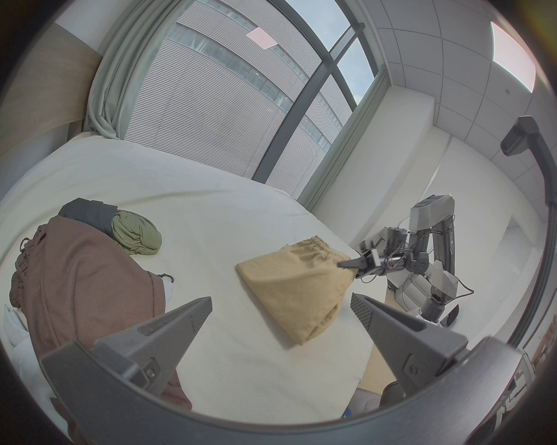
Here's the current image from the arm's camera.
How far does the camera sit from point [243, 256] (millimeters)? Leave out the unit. 436
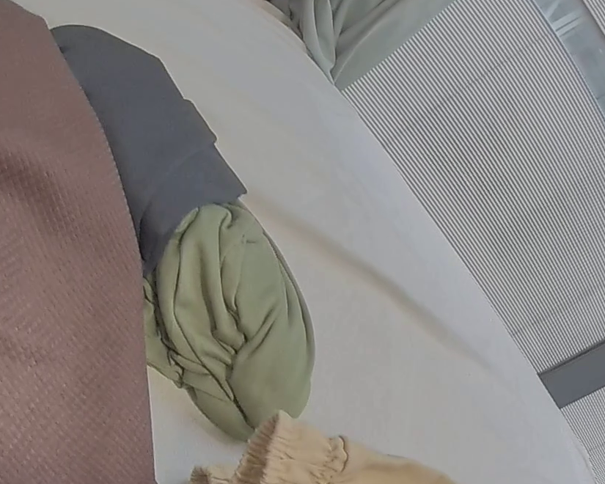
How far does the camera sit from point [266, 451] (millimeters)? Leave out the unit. 117
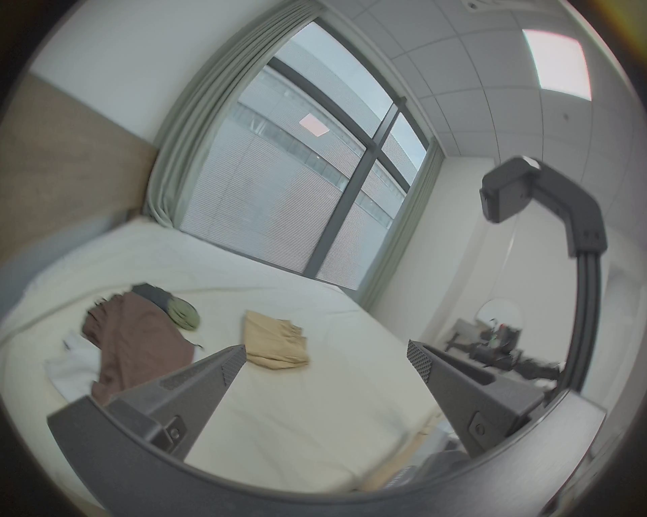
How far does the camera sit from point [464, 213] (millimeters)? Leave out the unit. 1796
